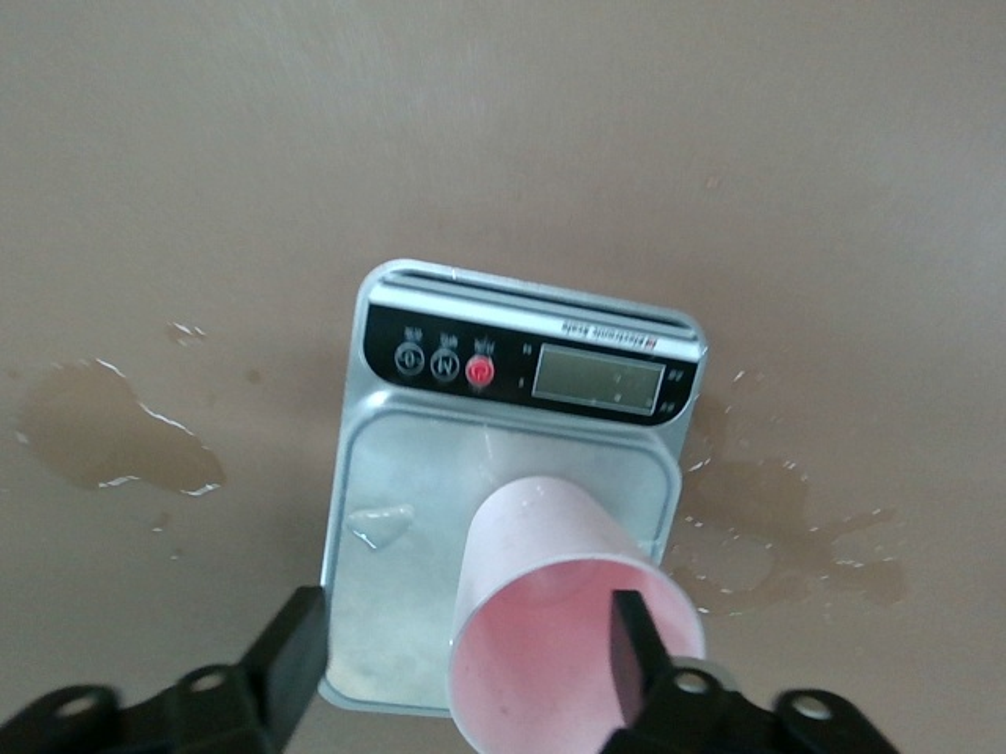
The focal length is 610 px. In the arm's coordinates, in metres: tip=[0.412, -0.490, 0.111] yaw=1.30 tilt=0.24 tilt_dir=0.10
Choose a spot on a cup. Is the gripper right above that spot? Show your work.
Cup: at (536, 552)
Spot straight below the gripper: (468, 594)
Gap right in the picture ≈ 0.020 m
Gap up in the picture ≈ 0.009 m
Picture right, in the arm's axes = (cos(yaw), sin(yaw)) = (cos(1.30), sin(1.30)) = (0.267, 0.964)
Picture up, in the arm's axes = (-sin(yaw), cos(yaw)) = (-0.964, 0.267)
Move = gap right × picture right + gap up × picture up = 0.020 × (0.267, 0.964) + 0.009 × (-0.964, 0.267) = (-0.003, 0.022) m
New position = tip + move = (0.412, -0.490) + (-0.003, 0.022) = (0.409, -0.468) m
Length of the move = √((-0.003)² + 0.022²) = 0.022 m
Lined up (within 0.02 m)? 0.022 ≥ 0.02, so no
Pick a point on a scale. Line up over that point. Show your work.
Scale: at (406, 542)
Spot straight below the gripper: (468, 594)
Gap right in the picture ≈ -0.024 m
Gap up in the picture ≈ -0.032 m, after correcting for the viewing angle (in raw pixels, the point is above the landing spot)
Picture right, in the arm's axes = (cos(yaw), sin(yaw)) = (cos(1.30), sin(1.30)) = (0.267, 0.964)
Picture up, in the arm's axes = (-sin(yaw), cos(yaw)) = (-0.964, 0.267)
Move = gap right × picture right + gap up × picture up = -0.024 × (0.267, 0.964) + (-0.032) × (-0.964, 0.267) = (0.024, -0.032) m
New position = tip + move = (0.412, -0.490) + (0.024, -0.032) = (0.436, -0.522) m
Length of the move = √(0.024² + (-0.032)²) = 0.040 m
Already lined up (within 0.02 m)? 0.040 ≥ 0.02, so no
